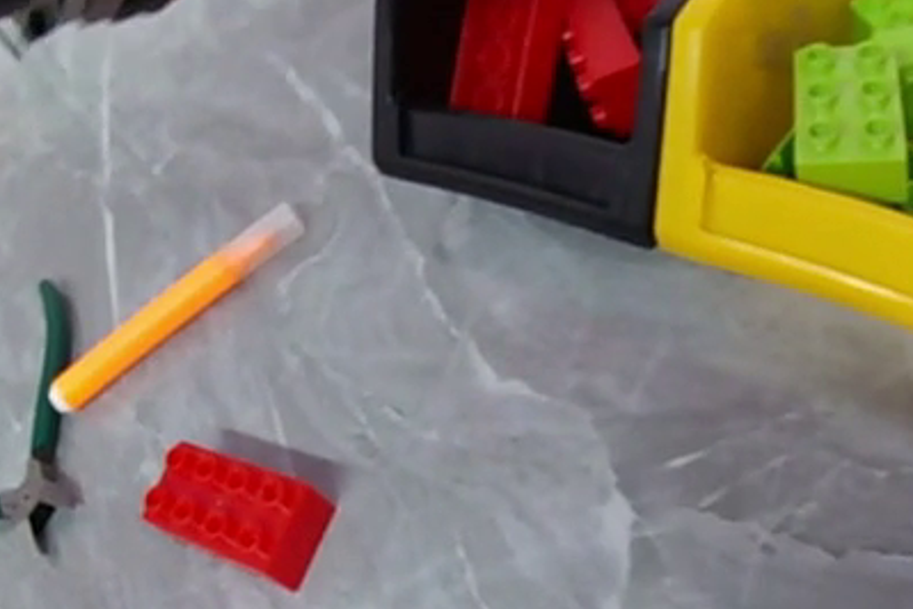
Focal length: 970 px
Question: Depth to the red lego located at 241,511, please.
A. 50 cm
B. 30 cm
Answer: B. 30 cm

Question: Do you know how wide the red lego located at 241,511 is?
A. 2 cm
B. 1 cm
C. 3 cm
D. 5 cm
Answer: C. 3 cm

